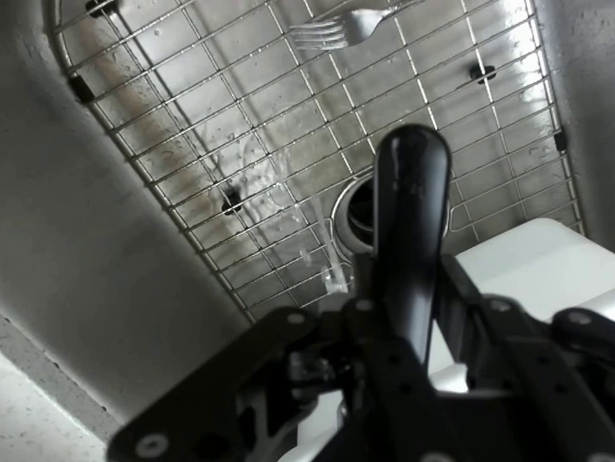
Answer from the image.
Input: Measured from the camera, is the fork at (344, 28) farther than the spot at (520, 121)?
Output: No.
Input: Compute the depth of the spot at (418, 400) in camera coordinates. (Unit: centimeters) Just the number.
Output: 8.4
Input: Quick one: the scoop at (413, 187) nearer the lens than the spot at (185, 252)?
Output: Yes.
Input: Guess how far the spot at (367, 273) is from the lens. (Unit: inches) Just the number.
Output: 5.9
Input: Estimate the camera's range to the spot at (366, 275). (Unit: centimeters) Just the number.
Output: 14.7
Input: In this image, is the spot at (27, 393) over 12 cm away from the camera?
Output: Yes.
